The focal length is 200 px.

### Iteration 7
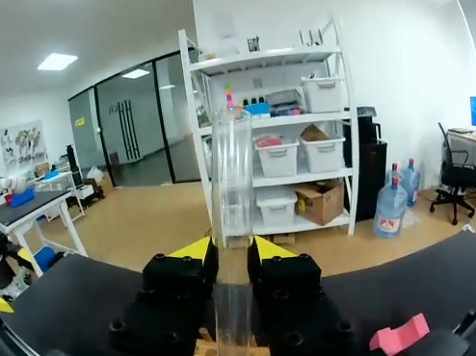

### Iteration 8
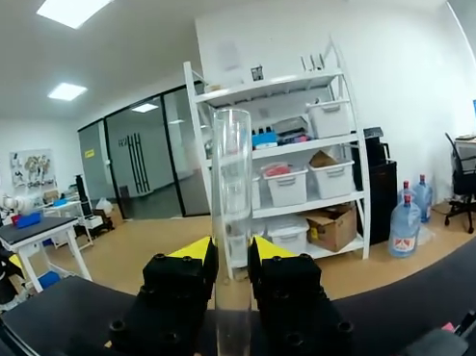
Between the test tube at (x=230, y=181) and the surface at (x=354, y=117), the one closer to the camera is the test tube at (x=230, y=181).
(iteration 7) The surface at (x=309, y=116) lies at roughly 1.25 m from the camera.
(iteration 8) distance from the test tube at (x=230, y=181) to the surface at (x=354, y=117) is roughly 1.39 m
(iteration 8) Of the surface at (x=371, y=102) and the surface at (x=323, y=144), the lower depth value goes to the surface at (x=323, y=144).
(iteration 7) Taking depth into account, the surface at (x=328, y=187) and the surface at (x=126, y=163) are 3.61 m apart.
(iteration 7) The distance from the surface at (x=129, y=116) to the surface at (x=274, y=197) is 3.14 m.
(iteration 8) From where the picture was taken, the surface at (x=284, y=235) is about 1.40 m away.
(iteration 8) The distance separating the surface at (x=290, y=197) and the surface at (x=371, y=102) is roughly 1.24 m.
